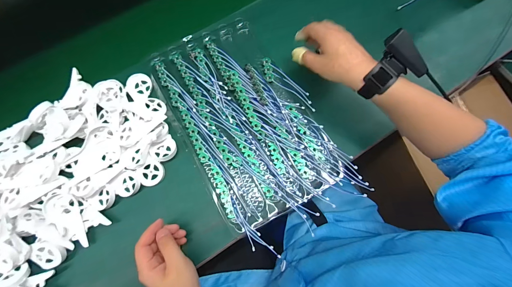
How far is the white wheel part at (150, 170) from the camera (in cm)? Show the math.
Edges: (140, 183), (161, 163)
Real size ≈ 5.0 cm
Apparent size = √((161 - 140)² + (183 - 163)²) = 29 px
Focal length ≈ 250 px
Depth = focal length · real size / apparent size = 250 · 5.0 / 29 = 43.1 cm
